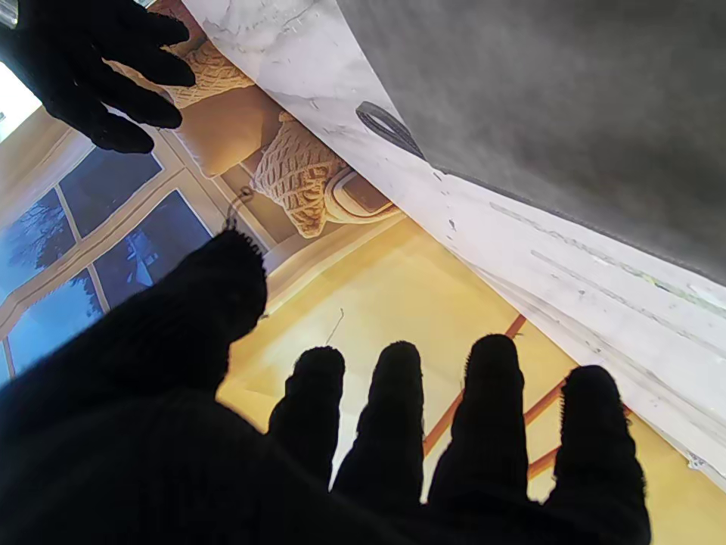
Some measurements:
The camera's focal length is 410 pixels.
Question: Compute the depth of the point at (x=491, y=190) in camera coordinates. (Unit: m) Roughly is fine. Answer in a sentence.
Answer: The camera is separated from the point at (x=491, y=190) by 0.33 metres.

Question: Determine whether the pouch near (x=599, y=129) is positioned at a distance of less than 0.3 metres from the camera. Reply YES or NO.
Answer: YES

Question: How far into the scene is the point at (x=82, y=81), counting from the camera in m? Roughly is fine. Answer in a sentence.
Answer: The z-distance from the camera to the point at (x=82, y=81) is 0.25 metres.

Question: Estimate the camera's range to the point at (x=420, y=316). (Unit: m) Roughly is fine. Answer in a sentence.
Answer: The point at (x=420, y=316) lies at roughly 0.57 metres from the camera.

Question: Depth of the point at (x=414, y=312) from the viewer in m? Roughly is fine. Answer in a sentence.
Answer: The photo places the point at (x=414, y=312) at a depth of 0.58 metres.

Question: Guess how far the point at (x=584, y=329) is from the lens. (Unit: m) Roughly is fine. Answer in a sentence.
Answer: The point at (x=584, y=329) lies at roughly 0.41 metres from the camera.

